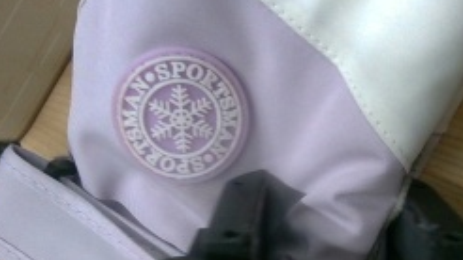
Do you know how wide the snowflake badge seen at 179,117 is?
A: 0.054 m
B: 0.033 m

B

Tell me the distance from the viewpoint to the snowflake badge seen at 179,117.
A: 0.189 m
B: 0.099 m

B

